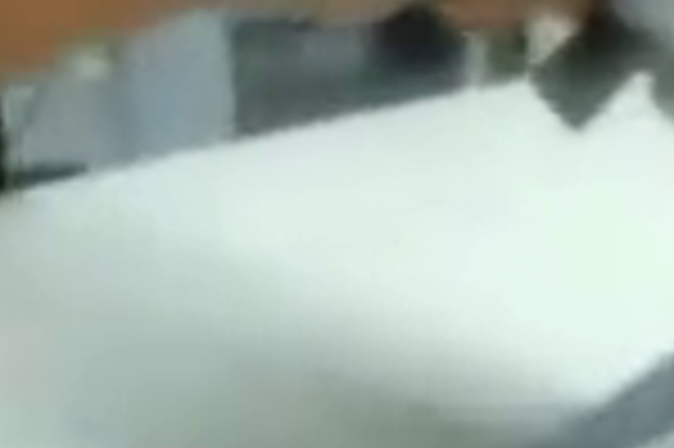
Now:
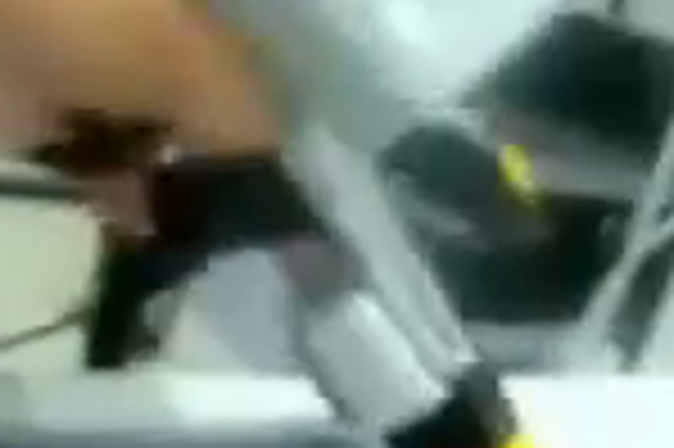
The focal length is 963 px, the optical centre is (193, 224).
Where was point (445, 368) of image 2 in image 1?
moved
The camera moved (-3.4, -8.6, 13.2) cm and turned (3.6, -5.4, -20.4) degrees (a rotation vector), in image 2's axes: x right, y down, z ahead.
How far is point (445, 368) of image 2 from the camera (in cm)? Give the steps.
Same point in image 1: it moved, so can't triangulate
Estimated depth: about 19.6 cm
